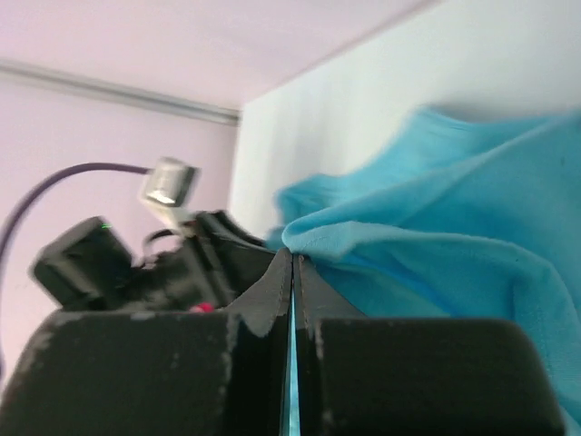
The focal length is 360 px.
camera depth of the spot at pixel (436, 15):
0.282m
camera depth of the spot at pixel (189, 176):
0.337m
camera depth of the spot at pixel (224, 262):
0.313m
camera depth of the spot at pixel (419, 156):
0.247m
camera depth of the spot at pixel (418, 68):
0.291m
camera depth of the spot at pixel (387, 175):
0.286m
